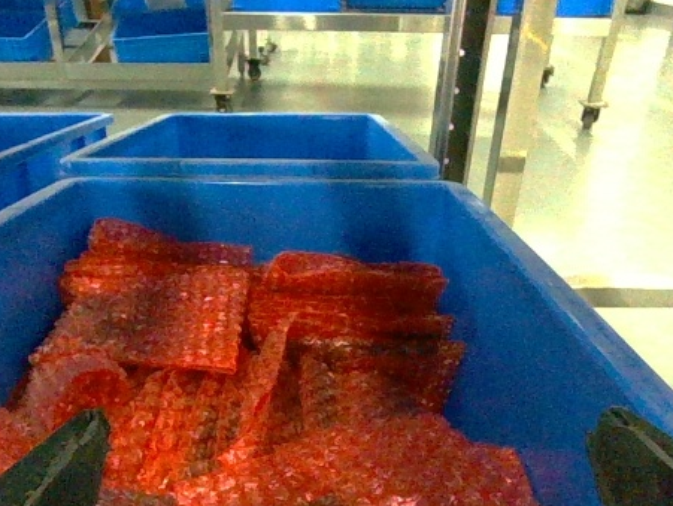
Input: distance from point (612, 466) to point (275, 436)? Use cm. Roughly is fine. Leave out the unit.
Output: 24
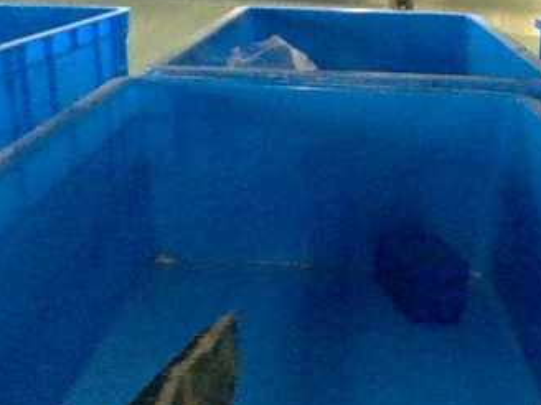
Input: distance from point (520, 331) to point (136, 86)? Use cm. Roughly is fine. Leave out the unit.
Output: 34
